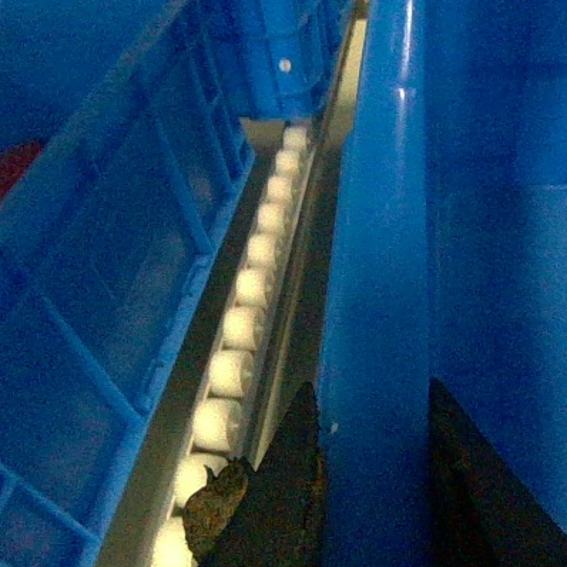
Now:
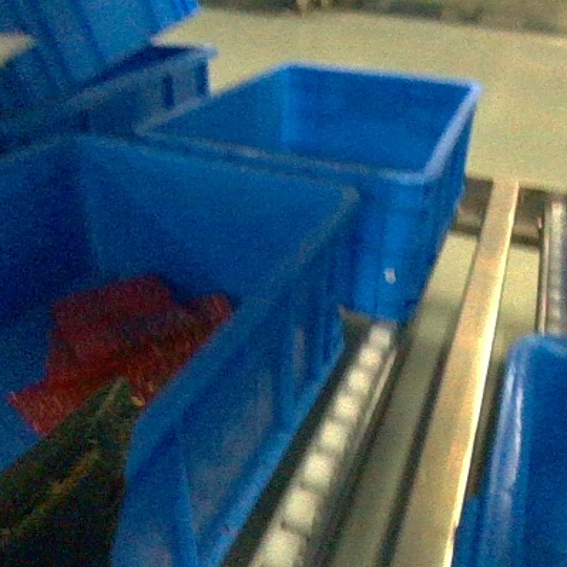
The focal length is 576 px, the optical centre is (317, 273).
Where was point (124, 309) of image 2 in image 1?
[3, 183]
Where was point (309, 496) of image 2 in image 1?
[246, 312]
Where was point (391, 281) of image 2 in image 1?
[286, 70]
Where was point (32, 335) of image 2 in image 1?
out of view
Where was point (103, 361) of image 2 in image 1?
out of view
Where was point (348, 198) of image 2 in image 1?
out of view
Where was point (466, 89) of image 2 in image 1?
out of view
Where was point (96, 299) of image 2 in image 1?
out of view
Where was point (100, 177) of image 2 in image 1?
out of view
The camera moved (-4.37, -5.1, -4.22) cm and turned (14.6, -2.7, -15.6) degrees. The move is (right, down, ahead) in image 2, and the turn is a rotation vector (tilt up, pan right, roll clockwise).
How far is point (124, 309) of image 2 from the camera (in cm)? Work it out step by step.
Match in image 1: (3, 183)
Lens distortion: small
Without the rotation = (3, 183) rotated by (-14.6, 2.7, 15.6) degrees = (59, 255)
Shift in x = 59 - 124 = -65 px
Pixels from centre = 59 - 317 = -258 px
Depth = (focal length × move right - pixels from centre × move ahead) / shift = (576 × (-4.37) - (-258) × (-4.22)) / (-65) = (-2517.12 - 1088.76) / (-65) = -3605.88 / (-65) = 55.5 cm
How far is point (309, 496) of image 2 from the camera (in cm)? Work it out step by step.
Match in image 1: (246, 312)
Lens distortion: small
Without the rotation = (246, 312) rotated by (-14.6, 2.7, 15.6) degrees = (242, 445)
Shift in x = 242 - 309 = -67 px
Pixels from centre = 242 - 317 = -75 px
Depth = (focal length × move right - pixels from centre × move ahead) / shift = (576 × (-4.37) - (-75) × (-4.22)) / (-67) = (-2517.12 - 316.5) / (-67) = -2833.62 / (-67) = 42.3 cm
